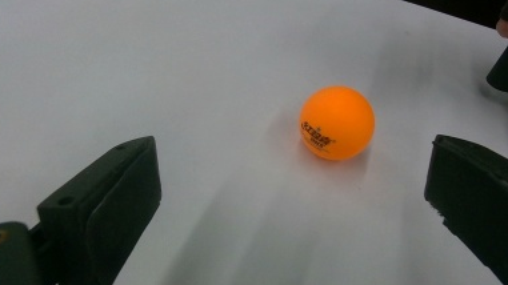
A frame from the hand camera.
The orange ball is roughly four centimetres across.
